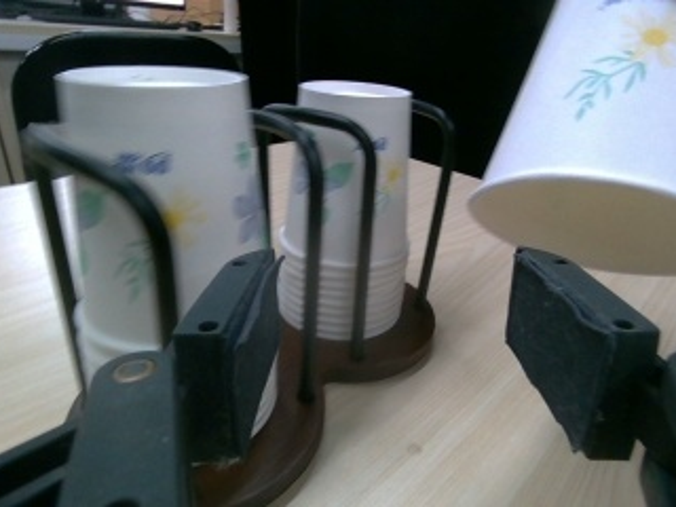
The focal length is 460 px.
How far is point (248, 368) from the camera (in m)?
0.077
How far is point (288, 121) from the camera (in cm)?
16.8
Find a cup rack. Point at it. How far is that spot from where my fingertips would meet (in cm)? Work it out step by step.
Where the fingertips would meet: at (390, 284), depth ≈ 11.4 cm
Cup rack: at (298, 434), depth ≈ 19.0 cm
Ahead = object depth - fingertip depth = 19.0 - 11.4 = 7.6 cm
Right of the fingertips ≈ -3.1 cm
Down from the fingertips ≈ 6.7 cm
Straight-line distance = sqrt(ahead^2 + right^2 + down^2) = sqrt(7.6^2 + (-3.1)^2 + 6.7^2) = 10.6 cm
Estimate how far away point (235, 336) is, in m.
0.072
